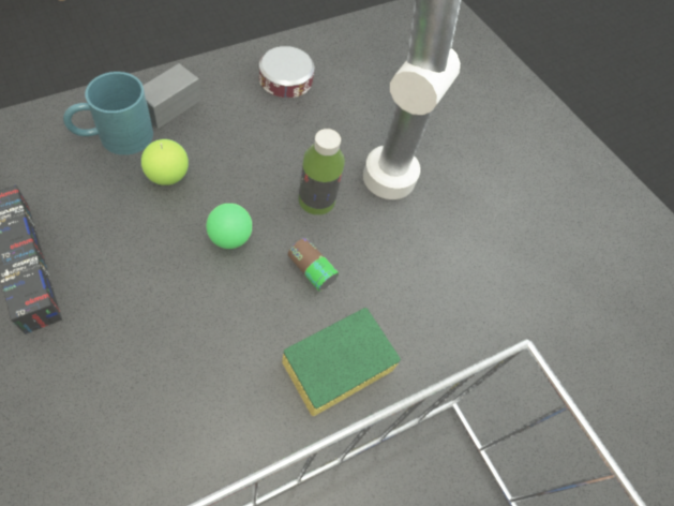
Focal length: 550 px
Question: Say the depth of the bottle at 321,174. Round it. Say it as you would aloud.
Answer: Sixty-six centimetres.

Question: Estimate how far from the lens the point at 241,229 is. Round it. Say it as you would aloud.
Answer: Sixty-six centimetres.

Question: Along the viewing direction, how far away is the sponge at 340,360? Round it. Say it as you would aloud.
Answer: Sixty centimetres.

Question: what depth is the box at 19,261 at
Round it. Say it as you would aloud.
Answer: Sixty centimetres.

